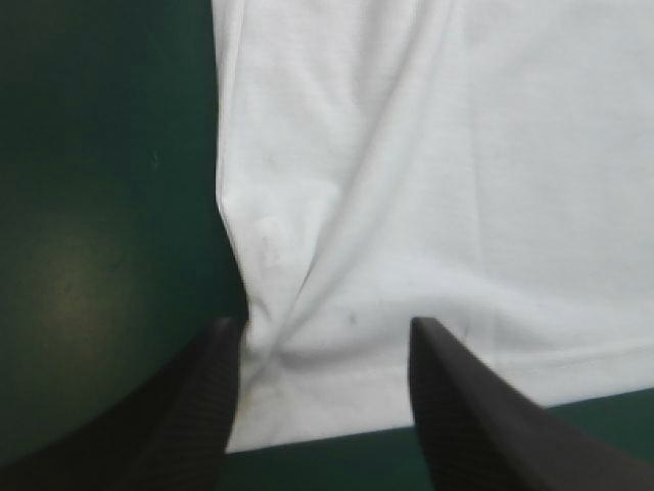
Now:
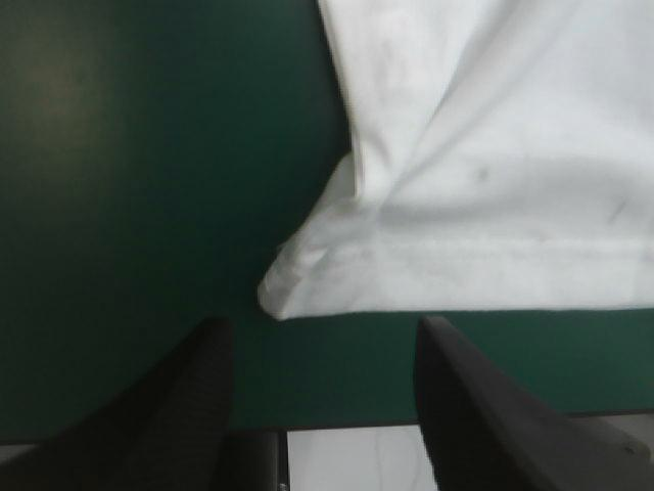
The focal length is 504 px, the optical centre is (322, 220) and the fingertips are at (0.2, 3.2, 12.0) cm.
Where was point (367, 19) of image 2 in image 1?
[251, 225]
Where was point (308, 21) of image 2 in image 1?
[214, 233]
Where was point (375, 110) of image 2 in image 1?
[259, 283]
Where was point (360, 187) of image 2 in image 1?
[249, 338]
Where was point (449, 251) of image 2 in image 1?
[344, 383]
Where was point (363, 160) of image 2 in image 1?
[253, 318]
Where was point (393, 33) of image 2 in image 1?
[268, 231]
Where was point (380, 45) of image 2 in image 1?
[260, 240]
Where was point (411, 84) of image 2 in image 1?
[281, 262]
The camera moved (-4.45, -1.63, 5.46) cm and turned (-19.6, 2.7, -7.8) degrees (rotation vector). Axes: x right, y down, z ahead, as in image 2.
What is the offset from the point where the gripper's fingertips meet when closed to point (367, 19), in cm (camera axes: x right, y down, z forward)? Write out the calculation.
Same point in image 1: (251, 225)
Lens distortion: small
With the camera's turn undone = (251, 225) rotated by (19.6, -2.7, 7.8) degrees = (234, 34)
Parallax in x = 234 − 367 = -133 px
Pixels from centre = 234 − 322 = -88 px
Depth = (focal length × move right − pixels from centre × move ahead) ÷ parallax = (504 × (-4.45) − (-88) × 5.46) ÷ (-133) = (-2242.8 − (-480.48)) ÷ (-133) = -1762.32 ÷ (-133) = 13.3 cm
Right of the camera = (x − centre x) × depth ÷ focal length = (367 − 322) × 13.3 ÷ 504 = 1.2 cm
Down from the camera = (y − centre y) × depth ÷ focal length = (19 − 220) × 13.3 ÷ 504 = -5.3 cm
From the fingertips = (right, down, depth) − fingertips = (1.2, -5.3, 13.3) − (0.2, 3.2, 12.0) = (1.0, -8.5, 1.3) cm
Between the fingers? no
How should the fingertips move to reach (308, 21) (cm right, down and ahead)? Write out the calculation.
Same point in image 1: (214, 233)
Lens distortion: small
With the camera's turn undone = (214, 233) rotated by (19.6, -2.7, 7.8) degrees = (193, 37)
Parallax in x = 193 − 308 = -115 px
Pixels from centre = 193 − 322 = -129 px
Depth = (focal length × move right − pixels from centre × move ahead) ÷ parallax = (504 × (-4.45) − (-129) × 5.46) ÷ (-115) = (-2242.8 − (-704.34)) ÷ (-115) = -1538.46 ÷ (-115) = 13.4 cm
Right of the camera = (x − centre x) × depth ÷ focal length = (308 − 322) × 13.4 ÷ 504 = -0.4 cm
Down from the camera = (y − centre y) × depth ÷ focal length = (21 − 220) × 13.4 ÷ 504 = -5.3 cm
From the fingertips = (right, down, depth) − fingertips = (-0.4, -5.3, 13.4) − (0.2, 3.2, 12.0) = (-0.6, -8.5, 1.4) cm
Between the fingers? no
